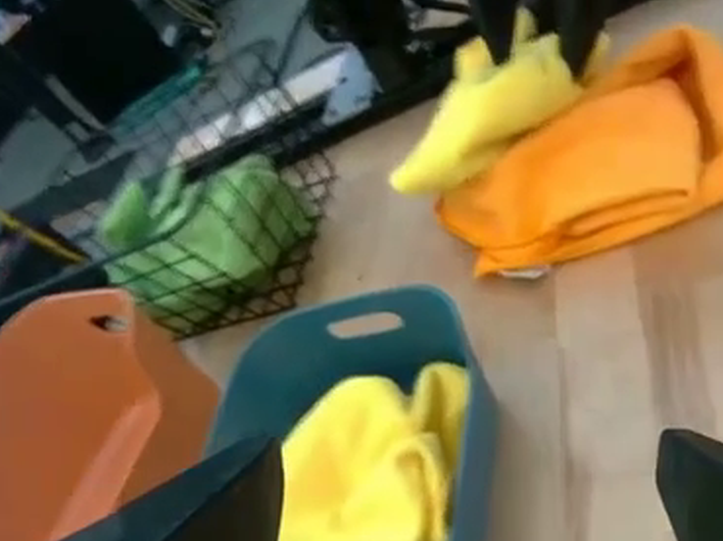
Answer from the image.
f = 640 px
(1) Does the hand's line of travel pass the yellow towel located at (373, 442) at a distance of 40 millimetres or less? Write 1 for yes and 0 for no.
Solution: 0
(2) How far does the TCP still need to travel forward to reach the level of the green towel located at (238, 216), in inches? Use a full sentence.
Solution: The axial distance from the jaws to the green towel located at (238, 216) is 15.4 inches.
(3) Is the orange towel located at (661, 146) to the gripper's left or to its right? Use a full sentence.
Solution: With the gripper as reference, the orange towel located at (661, 146) sits to the right.
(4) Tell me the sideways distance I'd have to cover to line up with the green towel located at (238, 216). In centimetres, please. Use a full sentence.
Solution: Measured left/right from the fingertips, the green towel located at (238, 216) sits 14.3 centimetres left.
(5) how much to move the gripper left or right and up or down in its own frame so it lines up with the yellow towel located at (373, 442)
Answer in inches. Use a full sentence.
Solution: Aligning the claw with the yellow towel located at (373, 442) in the gripper's frame takes 1.1 inches left and 3.5 inches down.
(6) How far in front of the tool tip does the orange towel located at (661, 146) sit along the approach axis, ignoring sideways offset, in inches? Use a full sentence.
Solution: To be level with the orange towel located at (661, 146), the gripper must still advance 11.1 inches.
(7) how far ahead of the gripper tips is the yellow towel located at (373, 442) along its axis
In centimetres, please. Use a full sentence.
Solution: Along where the gripper points, the separation between its tips and the yellow towel located at (373, 442) is 17.9 centimetres.
